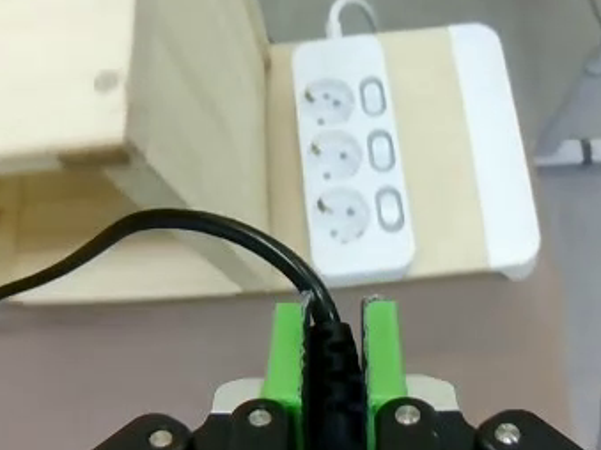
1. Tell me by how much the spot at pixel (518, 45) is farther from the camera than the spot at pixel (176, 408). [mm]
Approx. 1058 millimetres
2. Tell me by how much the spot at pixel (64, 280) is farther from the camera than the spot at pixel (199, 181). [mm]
Approx. 197 millimetres
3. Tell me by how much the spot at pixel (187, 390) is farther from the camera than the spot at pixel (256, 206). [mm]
Approx. 93 millimetres
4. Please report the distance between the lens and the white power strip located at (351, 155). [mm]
Approx. 438 millimetres
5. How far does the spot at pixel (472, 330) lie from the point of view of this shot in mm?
Approx. 485 millimetres
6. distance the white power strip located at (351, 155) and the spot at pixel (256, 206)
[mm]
Approx. 80 millimetres
